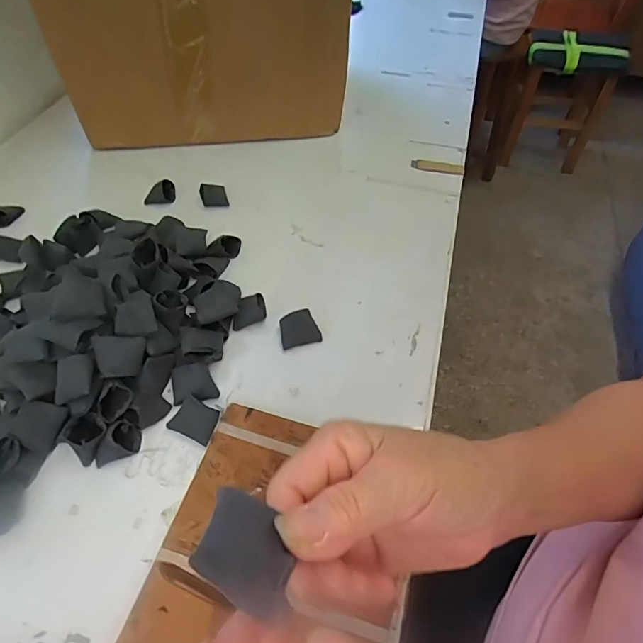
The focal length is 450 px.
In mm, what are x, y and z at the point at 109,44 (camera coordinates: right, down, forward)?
(-270, -353, 575)

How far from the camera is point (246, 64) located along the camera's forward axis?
0.701m

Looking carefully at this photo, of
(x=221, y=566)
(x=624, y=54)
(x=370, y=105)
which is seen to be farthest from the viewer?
(x=624, y=54)

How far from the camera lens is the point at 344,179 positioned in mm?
640

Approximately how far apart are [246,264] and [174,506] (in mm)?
282

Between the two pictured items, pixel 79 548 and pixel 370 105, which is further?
pixel 370 105

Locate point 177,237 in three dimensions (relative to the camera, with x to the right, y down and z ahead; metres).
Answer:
(-0.171, -0.100, 0.535)

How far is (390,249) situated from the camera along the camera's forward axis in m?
0.580

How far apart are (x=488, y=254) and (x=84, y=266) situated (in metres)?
1.640

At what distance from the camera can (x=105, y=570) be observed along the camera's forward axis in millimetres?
343

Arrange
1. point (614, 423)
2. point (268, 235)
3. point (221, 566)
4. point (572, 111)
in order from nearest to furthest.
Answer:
point (221, 566) < point (614, 423) < point (268, 235) < point (572, 111)

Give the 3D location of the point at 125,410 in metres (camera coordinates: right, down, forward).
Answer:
(-0.174, 0.079, 0.395)

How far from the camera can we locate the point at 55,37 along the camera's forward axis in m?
0.577

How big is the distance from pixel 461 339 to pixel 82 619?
4.042 feet

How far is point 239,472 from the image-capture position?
378 millimetres

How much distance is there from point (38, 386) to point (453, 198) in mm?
540

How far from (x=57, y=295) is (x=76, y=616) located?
258 millimetres

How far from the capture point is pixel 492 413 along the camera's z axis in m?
1.263

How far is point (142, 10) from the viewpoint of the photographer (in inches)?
21.19

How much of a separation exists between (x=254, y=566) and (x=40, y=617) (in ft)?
0.981

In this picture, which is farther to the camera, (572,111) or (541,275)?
(572,111)

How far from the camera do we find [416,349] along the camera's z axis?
47.3 cm

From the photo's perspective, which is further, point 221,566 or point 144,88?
point 144,88
